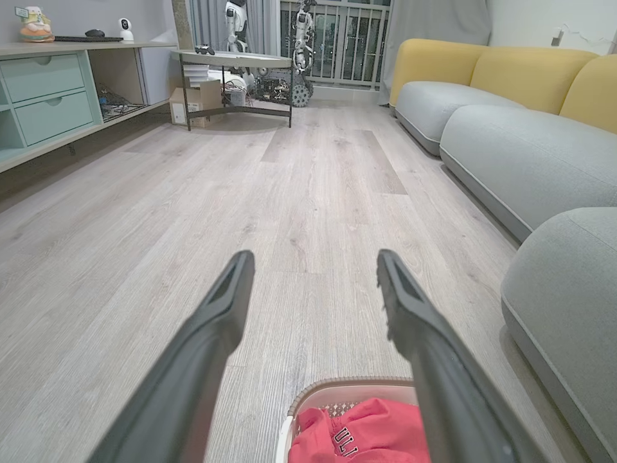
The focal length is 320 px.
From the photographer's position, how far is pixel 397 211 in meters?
1.276

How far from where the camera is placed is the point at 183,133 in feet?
6.769

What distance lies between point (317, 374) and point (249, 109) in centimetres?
217.3

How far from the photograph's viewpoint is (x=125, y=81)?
1.847 metres

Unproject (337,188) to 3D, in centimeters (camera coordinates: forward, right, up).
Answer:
(145.4, 13.5, 20.5)

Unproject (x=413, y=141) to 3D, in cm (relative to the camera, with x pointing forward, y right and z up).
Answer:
(225.2, 77.1, 66.8)

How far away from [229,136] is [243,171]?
25.60 inches

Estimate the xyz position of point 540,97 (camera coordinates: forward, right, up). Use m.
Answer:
(1.731, 1.371, 0.795)

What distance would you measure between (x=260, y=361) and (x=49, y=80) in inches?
52.93

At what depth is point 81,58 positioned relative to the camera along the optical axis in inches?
52.22

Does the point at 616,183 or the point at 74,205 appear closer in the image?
the point at 616,183

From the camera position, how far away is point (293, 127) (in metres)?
2.373

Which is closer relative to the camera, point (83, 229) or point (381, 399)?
point (381, 399)

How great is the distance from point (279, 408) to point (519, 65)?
2.444 m

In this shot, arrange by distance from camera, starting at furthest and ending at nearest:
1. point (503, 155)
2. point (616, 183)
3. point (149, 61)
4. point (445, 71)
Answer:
1. point (445, 71)
2. point (149, 61)
3. point (503, 155)
4. point (616, 183)

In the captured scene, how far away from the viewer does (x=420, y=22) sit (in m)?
3.115

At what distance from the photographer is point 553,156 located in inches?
36.49

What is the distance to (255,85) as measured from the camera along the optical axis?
10.773 feet

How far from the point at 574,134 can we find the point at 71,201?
1.894 metres

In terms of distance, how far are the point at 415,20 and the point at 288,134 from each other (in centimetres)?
218.2

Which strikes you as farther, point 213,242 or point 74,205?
point 74,205

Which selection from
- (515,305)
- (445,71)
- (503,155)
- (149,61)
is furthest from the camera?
(445,71)

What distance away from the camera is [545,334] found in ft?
1.794
